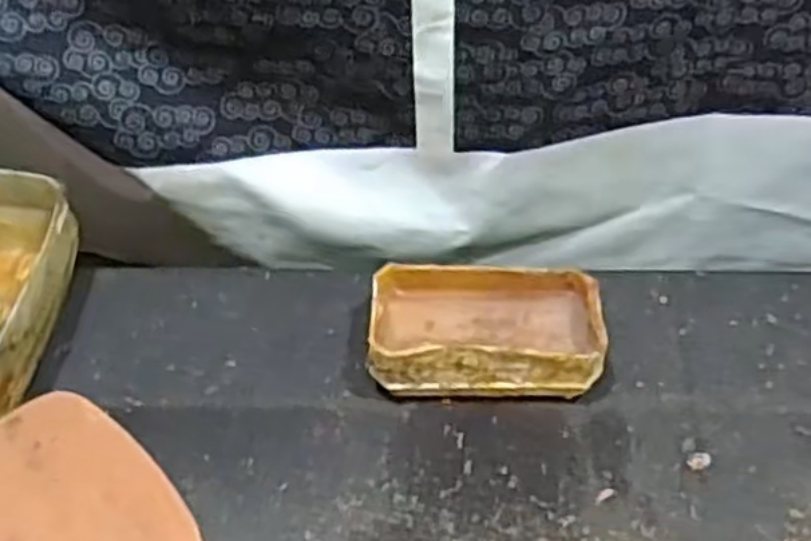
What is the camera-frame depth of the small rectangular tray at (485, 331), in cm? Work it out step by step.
Opposite edges: (368, 330), (608, 333)
Real size across the line of sight: about 13.6 cm
Apparent size = sqrt((608 - 368)^2 + (333 - 330)^2) = 240 px
Focal length: about 920 px
Distance from the camera = focal length * real size / apparent size = 920 * 13.6 / 240 = 52.1 cm
